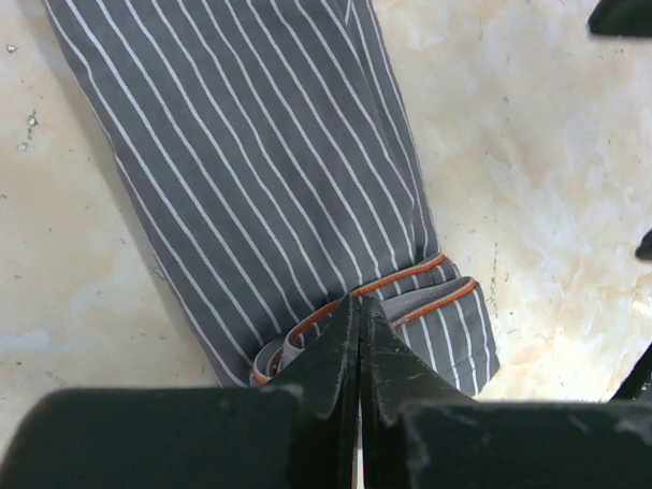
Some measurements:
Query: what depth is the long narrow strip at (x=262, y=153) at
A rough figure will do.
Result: 15 centimeters
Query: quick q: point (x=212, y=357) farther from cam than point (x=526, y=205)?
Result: no
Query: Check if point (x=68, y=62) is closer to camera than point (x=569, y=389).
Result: yes
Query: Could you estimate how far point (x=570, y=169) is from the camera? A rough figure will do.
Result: 22 centimeters
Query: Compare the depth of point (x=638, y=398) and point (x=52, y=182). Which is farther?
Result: point (x=638, y=398)
